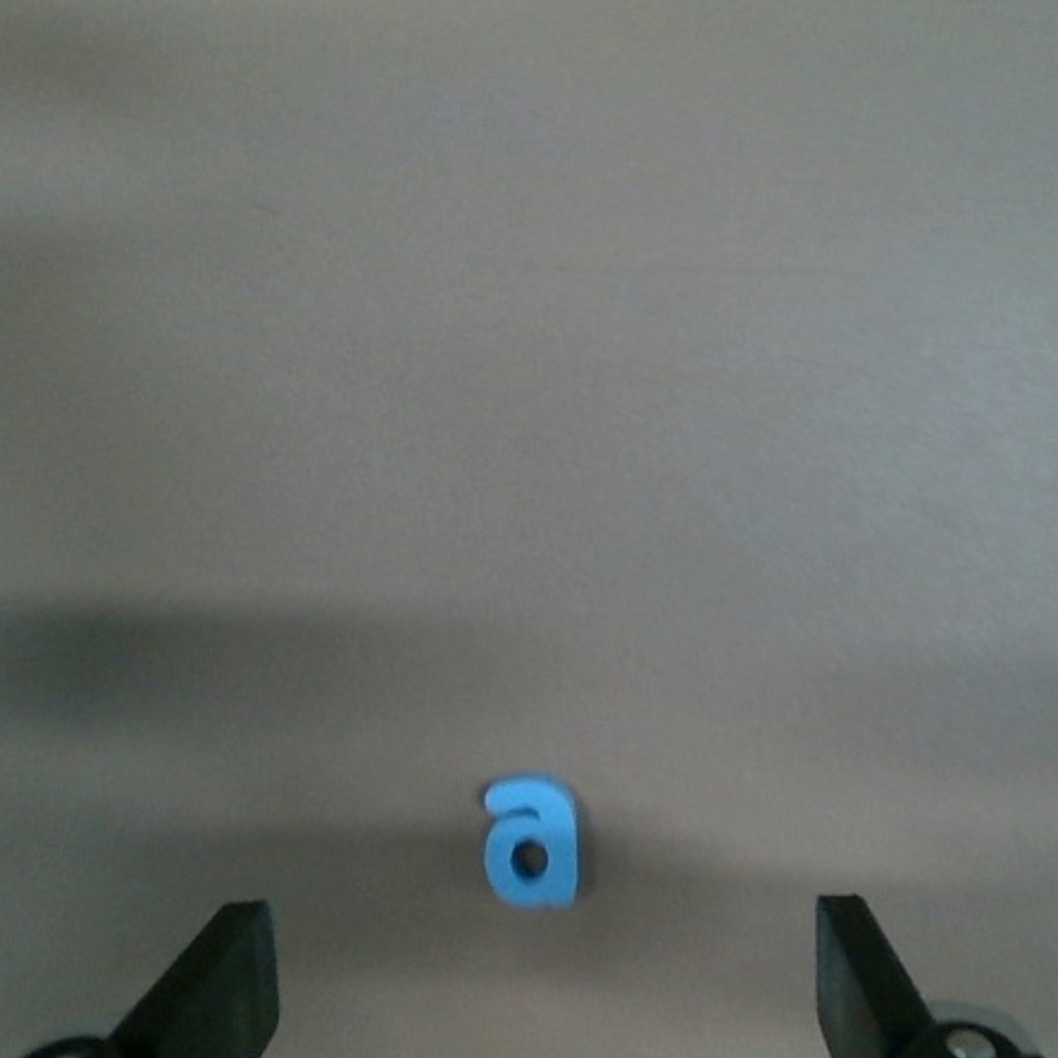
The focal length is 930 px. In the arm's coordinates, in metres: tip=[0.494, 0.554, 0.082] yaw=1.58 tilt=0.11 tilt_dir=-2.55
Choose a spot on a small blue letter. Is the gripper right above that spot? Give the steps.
Small blue letter: at (537, 839)
Going straight down, the gripper lands at: (585, 790)
Gap right in the image ≈ -0.012 m
Gap up in the image ≈ -0.011 m
Image right, in the arm's axes = (cos(yaw), sin(yaw)) = (cos(1.58), sin(1.58)) = (-0.009, 1.000)
Image up, in the arm's axes = (-sin(yaw), cos(yaw)) = (-1.000, -0.009)
Move = gap right · image right + gap up · image up = -0.012 · (-0.009, 1.000) + (-0.011) · (-1.000, -0.009) = (0.011, -0.012) m
Goal = tip + move = (0.494, 0.554) + (0.011, -0.012) = (0.505, 0.542) m
Length of the move = √(0.011² + (-0.012)²) = 0.016 m
Lined up (within 0.02 m)? 0.016 < 0.02, so yes
